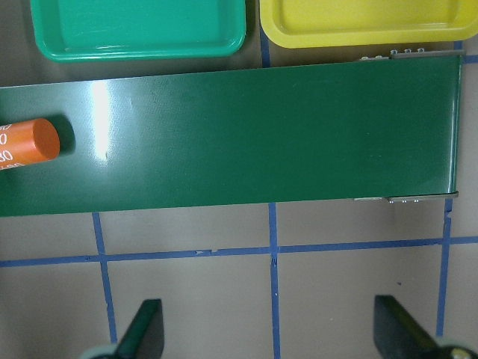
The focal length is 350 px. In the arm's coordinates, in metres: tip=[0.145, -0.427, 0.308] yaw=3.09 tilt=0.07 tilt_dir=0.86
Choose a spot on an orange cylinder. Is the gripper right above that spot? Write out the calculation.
Orange cylinder: pixel (28, 142)
Where the gripper would land: (260, 199)
Gap right in the picture: about -0.243 m
Gap up in the picture: about 0.071 m
Picture right, in the arm's axes = (cos(yaw), sin(yaw)) = (cos(3.09), sin(3.09)) = (-0.999, 0.052)
Picture up, in the arm's axes = (-sin(yaw), cos(yaw)) = (-0.052, -0.999)
Move = gap right * picture right + gap up * picture up = -0.243 * (-0.999, 0.052) + 0.071 * (-0.052, -0.999) = (0.239, -0.084) m
Target = tip + move = (0.145, -0.427) + (0.239, -0.084) = (0.384, -0.511) m
Length of the move = sqrt(0.239^2 + (-0.084)^2) = 0.253 m
Lined up (within 0.02 m)? 0.253 >= 0.02, so no
